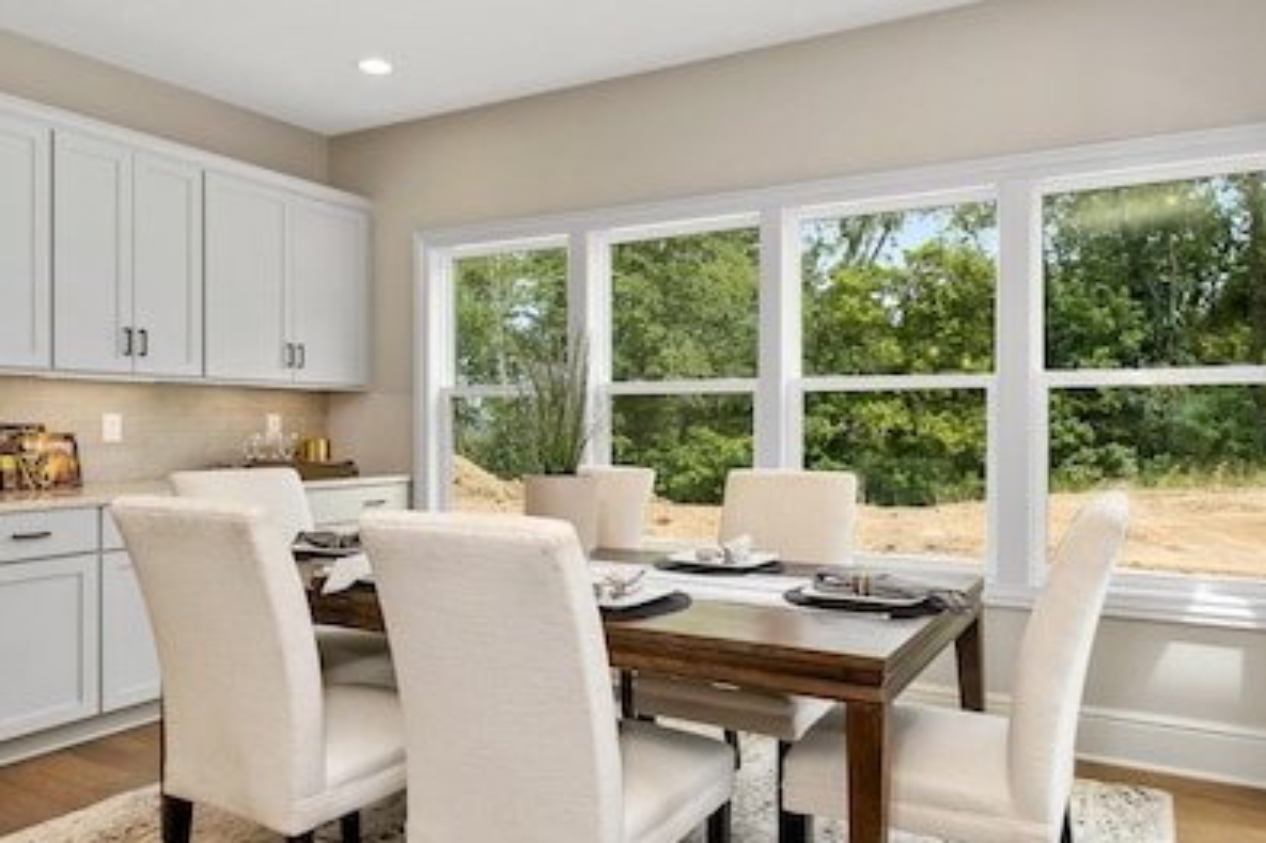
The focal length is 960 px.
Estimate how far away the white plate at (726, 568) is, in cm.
264.5
